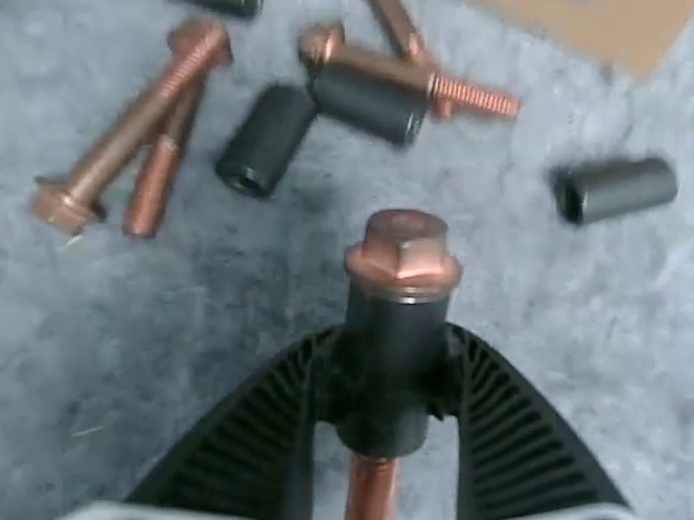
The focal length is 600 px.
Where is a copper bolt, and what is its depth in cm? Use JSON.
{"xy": [67, 203], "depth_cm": 16.1}
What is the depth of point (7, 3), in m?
0.202
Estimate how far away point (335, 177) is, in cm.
18.8
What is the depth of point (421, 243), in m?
0.093
